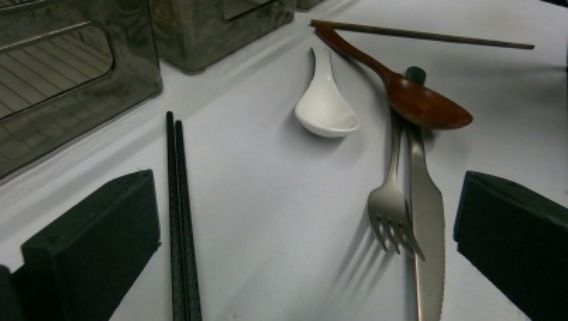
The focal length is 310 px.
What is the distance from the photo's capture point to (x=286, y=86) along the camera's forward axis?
23.9 cm

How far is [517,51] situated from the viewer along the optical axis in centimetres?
33.5

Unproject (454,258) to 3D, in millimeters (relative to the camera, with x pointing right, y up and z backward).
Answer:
(86, -50, -155)

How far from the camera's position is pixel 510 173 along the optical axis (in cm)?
20.3

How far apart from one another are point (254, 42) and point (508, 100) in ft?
0.745

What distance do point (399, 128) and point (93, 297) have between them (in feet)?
0.667

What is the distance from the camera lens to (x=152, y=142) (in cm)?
18.4

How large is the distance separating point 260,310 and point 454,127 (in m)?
0.162

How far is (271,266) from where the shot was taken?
0.141 metres

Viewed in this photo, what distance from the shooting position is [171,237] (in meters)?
0.145

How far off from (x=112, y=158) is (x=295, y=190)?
0.350 feet

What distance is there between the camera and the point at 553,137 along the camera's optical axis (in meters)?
0.236

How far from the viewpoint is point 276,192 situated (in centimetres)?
17.1

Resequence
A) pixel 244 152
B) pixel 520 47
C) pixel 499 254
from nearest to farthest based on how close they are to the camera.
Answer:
pixel 499 254, pixel 244 152, pixel 520 47

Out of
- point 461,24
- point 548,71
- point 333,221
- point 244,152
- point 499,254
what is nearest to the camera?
point 499,254

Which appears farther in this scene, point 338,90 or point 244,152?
point 338,90

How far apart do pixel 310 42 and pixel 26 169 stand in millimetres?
241

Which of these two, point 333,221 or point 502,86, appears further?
point 502,86

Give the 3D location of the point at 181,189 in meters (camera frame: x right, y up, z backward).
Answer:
(-0.055, -0.016, -0.163)

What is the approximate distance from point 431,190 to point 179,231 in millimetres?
145

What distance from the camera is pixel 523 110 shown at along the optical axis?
256 millimetres

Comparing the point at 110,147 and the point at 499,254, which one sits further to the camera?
the point at 110,147

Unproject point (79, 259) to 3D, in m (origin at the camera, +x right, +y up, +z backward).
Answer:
(-0.041, -0.020, -0.059)
